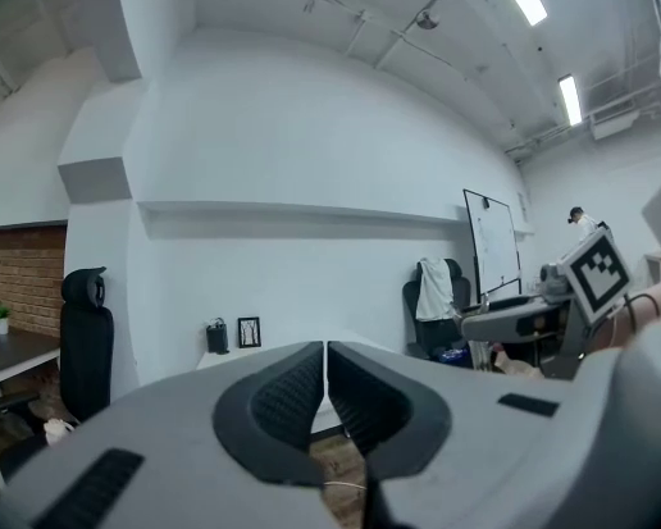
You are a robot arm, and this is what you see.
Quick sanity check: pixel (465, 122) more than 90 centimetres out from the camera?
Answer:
Yes.
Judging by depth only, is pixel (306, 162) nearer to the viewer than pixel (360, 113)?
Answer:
Yes.
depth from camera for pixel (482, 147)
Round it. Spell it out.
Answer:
Two hundred eleven centimetres.
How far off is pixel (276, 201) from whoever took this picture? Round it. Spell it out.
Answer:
Ninety-two centimetres.
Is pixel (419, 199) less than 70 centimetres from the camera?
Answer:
No.
